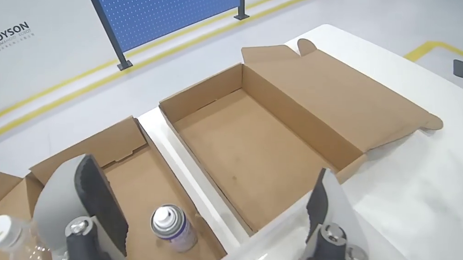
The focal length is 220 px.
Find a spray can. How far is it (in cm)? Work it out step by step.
Pixel: (174, 228)
Opposite edges: (162, 240), (186, 216)
Size in pixels = sqrt((186 - 162)**2 + (240 - 216)**2) = 34 px
Real size ~ 4.0 cm
Distance from the camera = focal length * real size / size in pixels = 220 * 4.0 / 34 = 25.9 cm
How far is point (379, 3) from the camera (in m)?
2.314
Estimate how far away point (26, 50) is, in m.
1.745
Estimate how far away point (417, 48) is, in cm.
177.6
